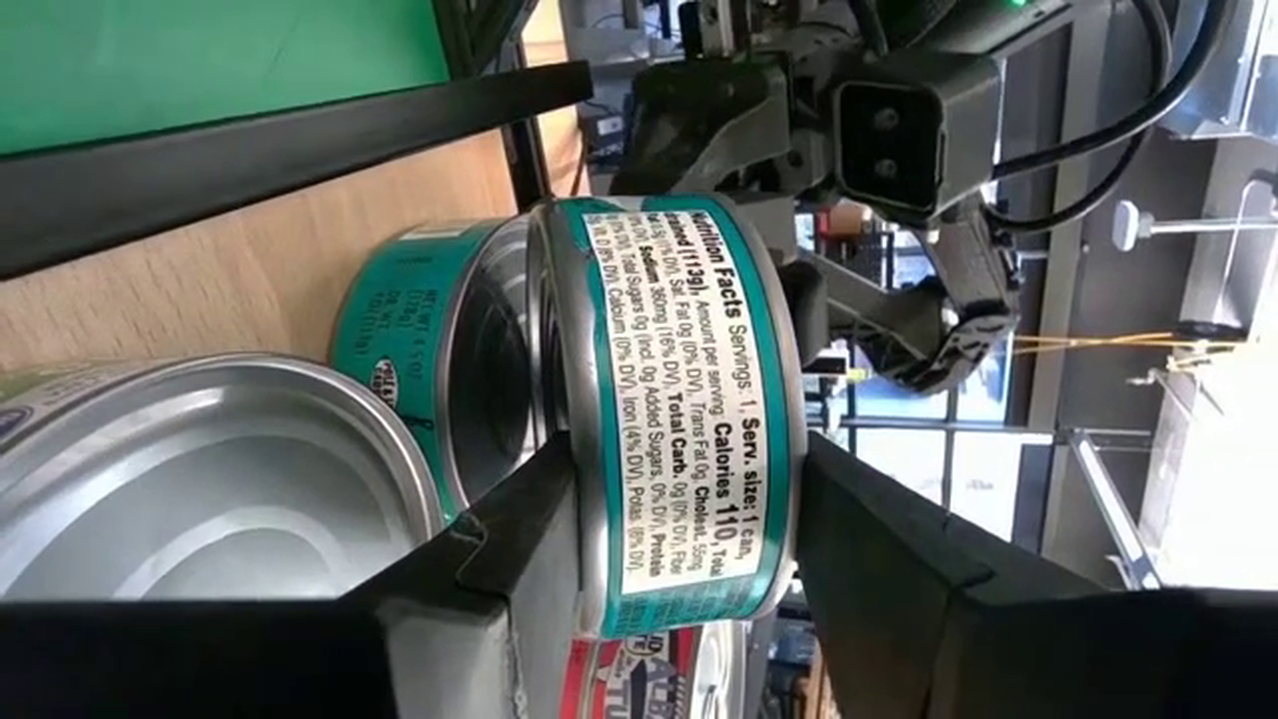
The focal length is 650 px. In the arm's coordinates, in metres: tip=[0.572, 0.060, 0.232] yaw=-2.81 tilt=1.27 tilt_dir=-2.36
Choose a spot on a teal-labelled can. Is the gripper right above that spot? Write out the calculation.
Teal-labelled can: pixel (669, 420)
Going straight down, the gripper lands at: (418, 453)
Gap right in the image ≈ -0.019 m (measured in the arm's xy plane; from this camera angle, the point appears right of the landing spot)
Gap up in the image ≈ 0.007 m
Image right, in the arm's axes = (cos(yaw), sin(yaw)) = (cos(-2.81), sin(-2.81)) = (-0.946, -0.326)
Image up, in the arm's axes = (-sin(yaw), cos(yaw)) = (0.326, -0.946)
Move = gap right × image right + gap up × image up = -0.019 × (-0.946, -0.326) + 0.007 × (0.326, -0.946) = (0.020, 0.000) m
Target = tip + move = (0.572, 0.060) + (0.020, 0.000) = (0.592, 0.060) m
Length of the move = √(0.020² + 0.000²) = 0.02000 m
Lined up (within 0.02 m)? 0.02000 ≥ 0.02, so no
